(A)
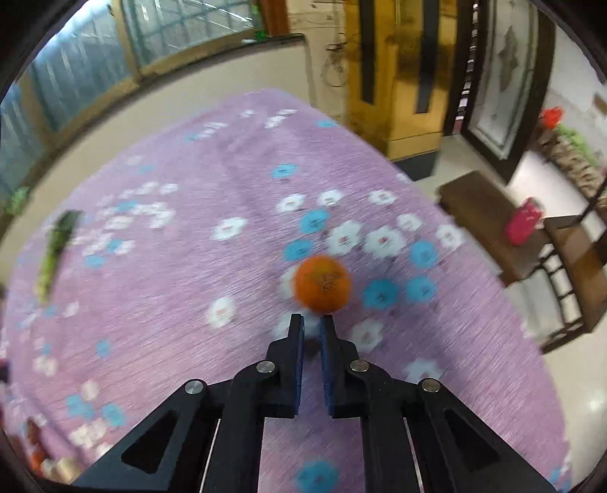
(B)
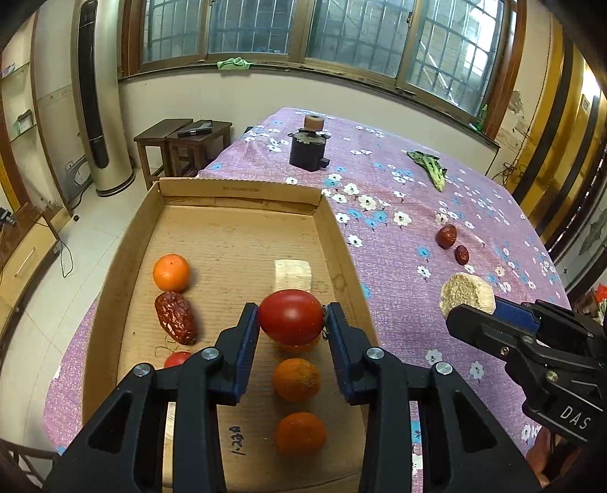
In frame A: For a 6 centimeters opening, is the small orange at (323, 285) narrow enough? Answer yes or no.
yes
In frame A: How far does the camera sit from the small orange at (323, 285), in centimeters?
approximately 12.1 centimeters
